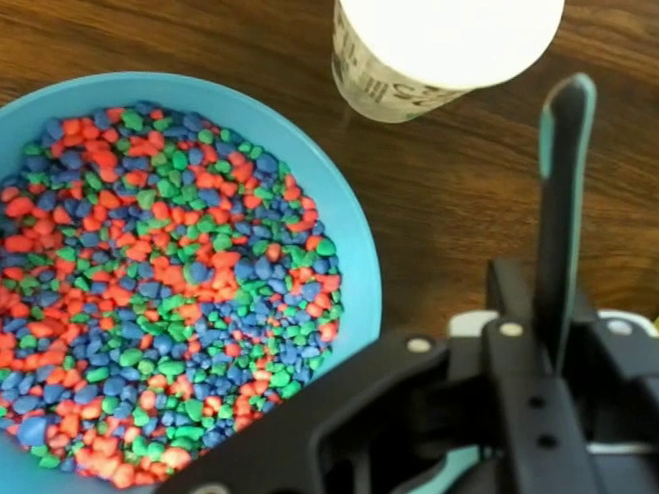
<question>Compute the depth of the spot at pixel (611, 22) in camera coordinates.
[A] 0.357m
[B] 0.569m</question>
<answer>A</answer>
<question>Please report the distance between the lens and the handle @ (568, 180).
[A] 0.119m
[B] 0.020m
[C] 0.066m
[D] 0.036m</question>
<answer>A</answer>
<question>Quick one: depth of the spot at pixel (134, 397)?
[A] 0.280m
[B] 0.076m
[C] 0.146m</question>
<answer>A</answer>
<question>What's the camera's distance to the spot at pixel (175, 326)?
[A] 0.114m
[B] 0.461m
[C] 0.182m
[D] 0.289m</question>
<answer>D</answer>
